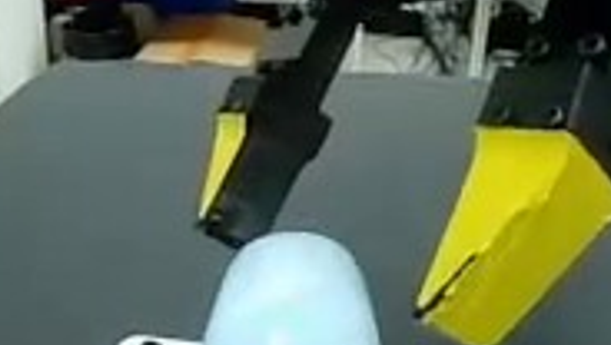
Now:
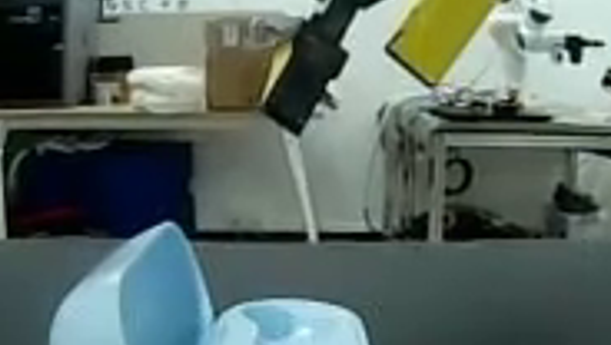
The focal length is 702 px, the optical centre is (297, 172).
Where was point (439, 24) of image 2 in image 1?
moved
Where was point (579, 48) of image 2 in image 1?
out of view
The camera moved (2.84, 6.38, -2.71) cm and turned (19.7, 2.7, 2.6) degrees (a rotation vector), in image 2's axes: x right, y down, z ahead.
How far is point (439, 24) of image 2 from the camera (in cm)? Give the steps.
Match in image 1: it moved, so can't triangulate
Depth ≈ 20.5 cm
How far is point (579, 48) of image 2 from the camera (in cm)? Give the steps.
Match in image 1: out of view, so can't triangulate
Depth ≈ 254.2 cm
